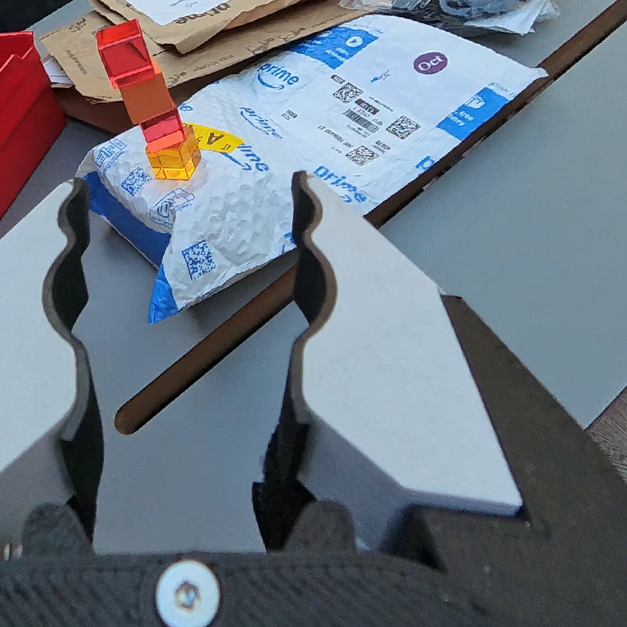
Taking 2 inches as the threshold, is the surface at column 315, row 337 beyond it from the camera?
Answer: yep
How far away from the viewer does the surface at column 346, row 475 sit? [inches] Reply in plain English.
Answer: It's 2.9 inches away.
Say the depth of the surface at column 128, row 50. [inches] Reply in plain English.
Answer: 9.7 inches from the camera.
